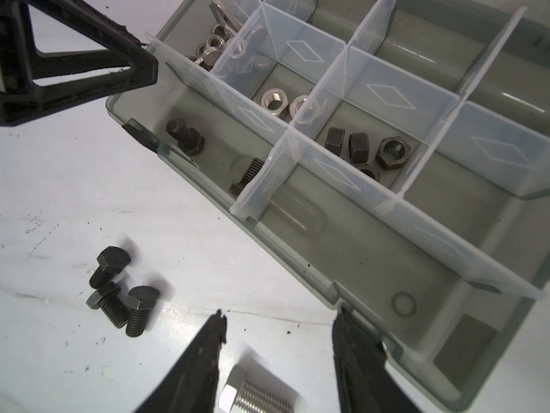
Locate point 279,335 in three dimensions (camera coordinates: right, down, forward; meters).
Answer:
(0.004, 0.091, 0.179)

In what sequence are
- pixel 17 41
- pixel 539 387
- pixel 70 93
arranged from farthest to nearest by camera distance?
pixel 539 387 > pixel 70 93 > pixel 17 41

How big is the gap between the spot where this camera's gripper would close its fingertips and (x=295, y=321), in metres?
0.090

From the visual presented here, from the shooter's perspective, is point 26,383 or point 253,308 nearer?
point 253,308

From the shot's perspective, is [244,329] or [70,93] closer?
[70,93]

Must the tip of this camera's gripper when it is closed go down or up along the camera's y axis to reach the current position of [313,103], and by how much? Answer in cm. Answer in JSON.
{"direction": "up", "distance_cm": 10.9}

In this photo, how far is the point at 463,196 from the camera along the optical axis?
16.5 centimetres

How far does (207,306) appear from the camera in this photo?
19.4 centimetres

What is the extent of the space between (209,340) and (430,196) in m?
0.171

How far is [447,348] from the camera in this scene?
14.1 centimetres

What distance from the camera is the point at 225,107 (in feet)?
0.686

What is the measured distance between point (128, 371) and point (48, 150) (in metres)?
0.239

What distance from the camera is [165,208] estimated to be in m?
0.217

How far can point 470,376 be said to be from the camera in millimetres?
116

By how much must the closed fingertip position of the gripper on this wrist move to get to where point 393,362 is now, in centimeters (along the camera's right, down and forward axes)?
(5.9, 2.6, 2.0)

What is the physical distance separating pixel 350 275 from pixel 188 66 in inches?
7.60

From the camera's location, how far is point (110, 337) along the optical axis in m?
0.207

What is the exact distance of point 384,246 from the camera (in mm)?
172

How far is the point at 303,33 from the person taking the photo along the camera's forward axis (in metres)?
0.158

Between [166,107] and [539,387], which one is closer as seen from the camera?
[539,387]

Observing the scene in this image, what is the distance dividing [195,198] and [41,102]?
0.116m

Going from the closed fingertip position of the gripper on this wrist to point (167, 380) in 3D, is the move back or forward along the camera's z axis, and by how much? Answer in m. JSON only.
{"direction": "back", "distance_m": 0.032}

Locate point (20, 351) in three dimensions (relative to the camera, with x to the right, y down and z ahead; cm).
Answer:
(-23.8, 12.7, 22.4)

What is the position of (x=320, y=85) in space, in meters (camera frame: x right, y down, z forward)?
(0.029, -0.071, 0.140)

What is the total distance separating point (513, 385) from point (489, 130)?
0.478 ft

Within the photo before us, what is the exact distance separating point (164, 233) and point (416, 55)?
261mm

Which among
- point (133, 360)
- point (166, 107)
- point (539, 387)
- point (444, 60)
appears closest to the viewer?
point (539, 387)
